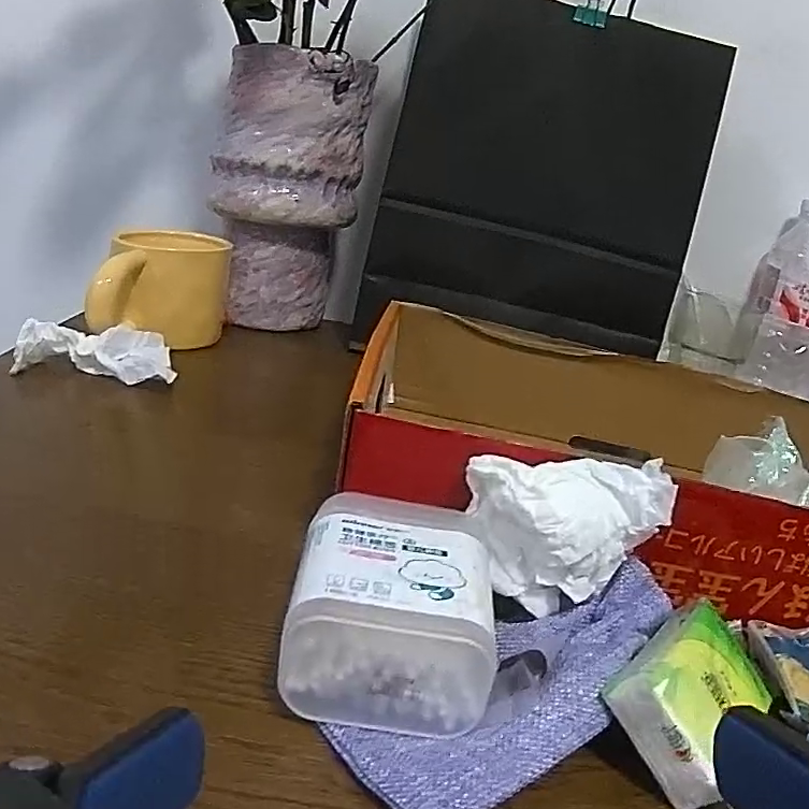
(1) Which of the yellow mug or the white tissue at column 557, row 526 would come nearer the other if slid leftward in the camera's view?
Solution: the white tissue
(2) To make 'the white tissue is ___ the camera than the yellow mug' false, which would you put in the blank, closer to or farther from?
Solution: farther from
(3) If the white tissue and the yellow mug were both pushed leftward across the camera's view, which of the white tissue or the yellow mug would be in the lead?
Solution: the yellow mug
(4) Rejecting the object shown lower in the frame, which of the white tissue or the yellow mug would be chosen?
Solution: the yellow mug
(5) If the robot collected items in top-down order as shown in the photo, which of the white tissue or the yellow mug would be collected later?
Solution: the white tissue
